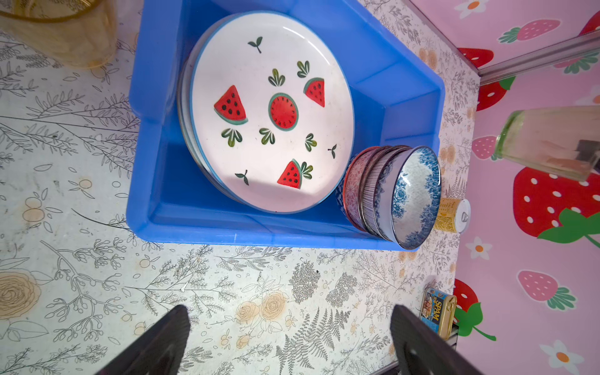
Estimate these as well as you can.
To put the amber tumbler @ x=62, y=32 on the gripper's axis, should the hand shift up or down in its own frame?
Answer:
up
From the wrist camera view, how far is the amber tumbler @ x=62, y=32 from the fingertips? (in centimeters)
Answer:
about 20.3 cm
